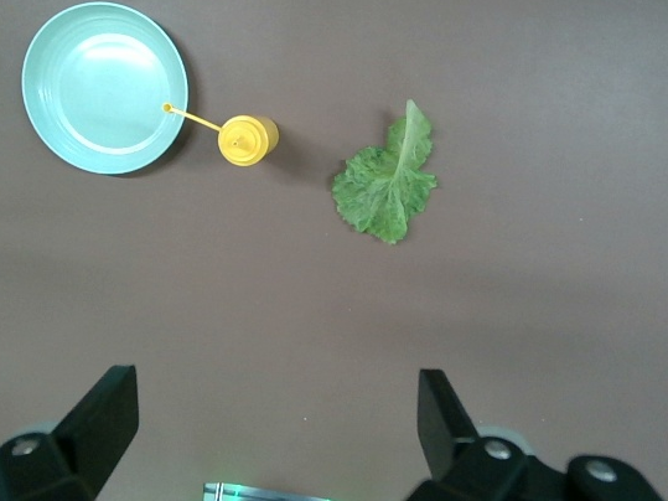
fingertip-to-lettuce distance (mm) = 442
